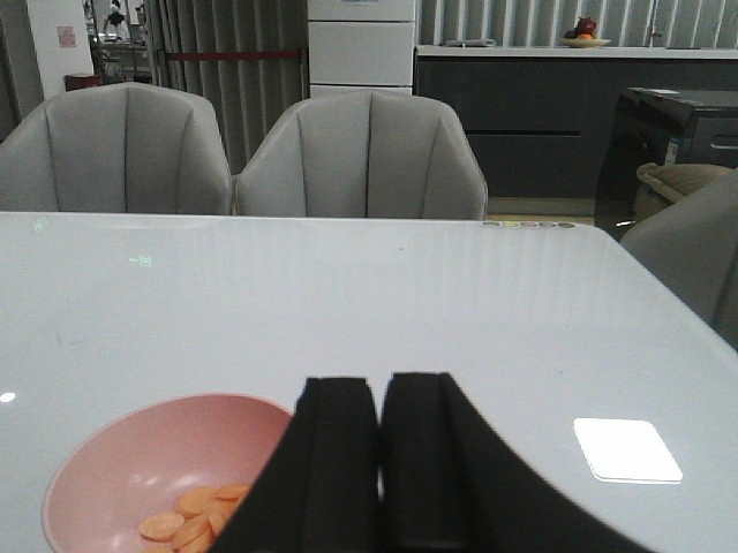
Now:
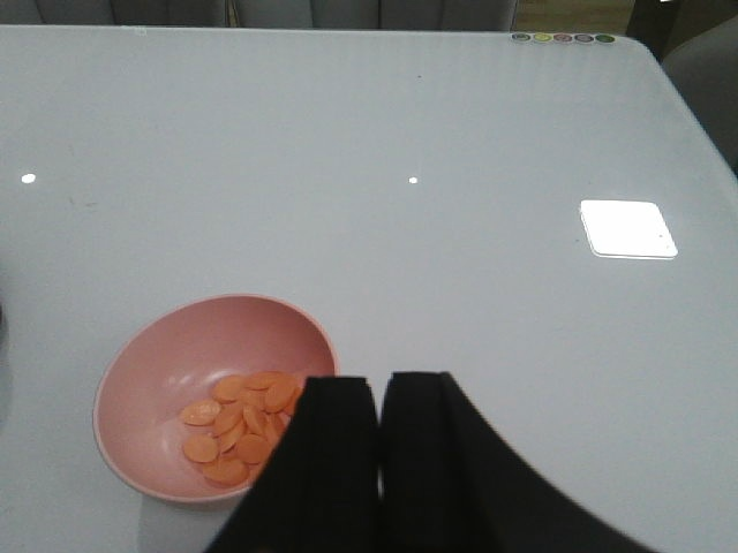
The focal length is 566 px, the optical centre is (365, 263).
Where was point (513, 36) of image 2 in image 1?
[484, 223]
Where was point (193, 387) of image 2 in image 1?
[155, 499]
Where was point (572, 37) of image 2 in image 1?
[537, 224]
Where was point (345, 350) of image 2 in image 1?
hidden
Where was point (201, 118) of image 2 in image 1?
[194, 277]
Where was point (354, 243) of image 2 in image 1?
[337, 373]
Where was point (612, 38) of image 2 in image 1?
[572, 225]
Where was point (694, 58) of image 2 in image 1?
[643, 237]
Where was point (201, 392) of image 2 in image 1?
[163, 504]
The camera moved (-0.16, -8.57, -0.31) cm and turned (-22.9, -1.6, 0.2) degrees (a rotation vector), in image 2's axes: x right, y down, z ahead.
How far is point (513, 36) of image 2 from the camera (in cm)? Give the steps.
In image 1: (484, 223)
Lens distortion: small
Corrected for the turn = (484, 223) rotated by (22.9, 1.6, -0.2) degrees = (516, -26)
Shift in y = -26 - 36 = -62 px
Pixels from centre = -26 - 263 = -289 px
Depth = (focal length * move down - pixels from centre * move ahead) / shift = (566 * (-8.57) - (-289) * (-0.31)) / (-62) = (-4850.62 - 89.59) / (-62) = -4940.21 / (-62) = 79.7 cm
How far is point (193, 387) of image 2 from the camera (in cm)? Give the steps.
In image 1: (155, 499)
Lens distortion: small
Corrected for the turn = (155, 499) rotated by (22.9, 1.6, -0.2) degrees = (189, 260)
Shift in y = 260 - 387 = -127 px
Pixels from centre = 260 - 263 = -3 px
Depth = (focal length * move down - pixels from centre * move ahead) / shift = (566 * (-8.57) - (-3) * (-0.31)) / (-127) = (-4850.62 - 0.93) / (-127) = -4851.55 / (-127) = 38.2 cm
